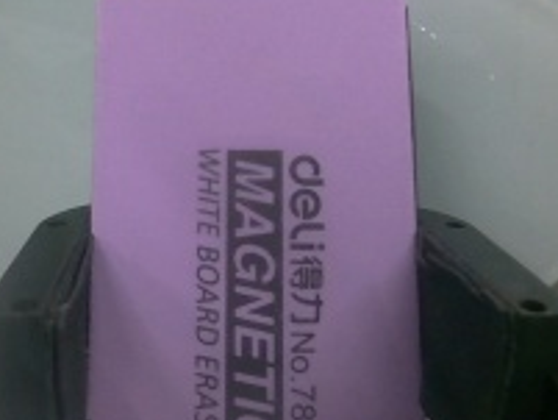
<question>What is the depth value of pixel (309, 218)? Tell me briefly.</question>
<answer>That's 9 cm.</answer>
<question>i need the depth for pixel (489, 148)
Tell me briefly.</question>
<answer>Its depth is about 13 cm.</answer>
<question>How far off is pixel (451, 390) from whoever took this picture? Tell me briefly.</question>
<answer>About 8 cm from the camera.</answer>
<question>Straight-line distance, pixel (187, 390) to pixel (489, 148)? Tell me briefly.</question>
<answer>Around 8 cm, point to point.</answer>
<question>What's the distance from my viewpoint to pixel (187, 390)? Tell me briefly.</question>
<answer>It's roughly 8 cm from the lens.</answer>
<question>Estimate the distance from the camera to pixel (290, 285). Tell me briefly.</question>
<answer>Around 9 cm.</answer>
<question>Guess how far pixel (226, 168) is from the lens. Tell me briefly.</question>
<answer>The depth is 9 cm.</answer>
<question>Tell me the distance from the camera to pixel (65, 235). Tell me briefly.</question>
<answer>Somewhere near 9 cm.</answer>
